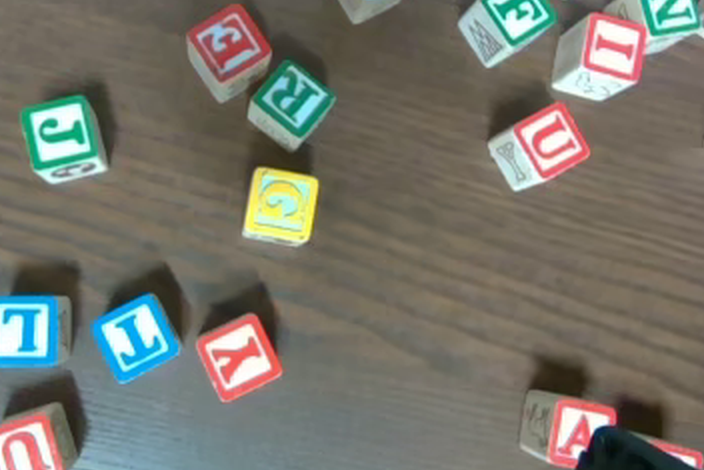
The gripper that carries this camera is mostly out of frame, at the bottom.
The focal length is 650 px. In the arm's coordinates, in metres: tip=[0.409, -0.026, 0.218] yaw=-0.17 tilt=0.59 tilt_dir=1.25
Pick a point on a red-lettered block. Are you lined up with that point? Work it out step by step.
Red-lettered block: at (239, 355)
Going straight down, the gripper lands at: (215, 367)
Offset right in the picture ≈ 0.010 m
Offset up in the picture ≈ 0.005 m
Picture right, in the arm's axes = (cos(yaw), sin(yaw)) = (cos(-0.17), sin(-0.17)) = (0.986, -0.169)
Picture up, in the arm's axes = (-sin(yaw), cos(yaw)) = (0.169, 0.986)
Move = offset right × picture right + offset up × picture up = 0.010 × (0.986, -0.169) + 0.005 × (0.169, 0.986) = (0.011, 0.003) m
Target = tip + move = (0.409, -0.026) + (0.011, 0.003) = (0.420, -0.023) m
Distance to move = √(0.011² + 0.003²) = 0.011 m
Lined up (within 0.02 m)? 0.011 < 0.02, so yes
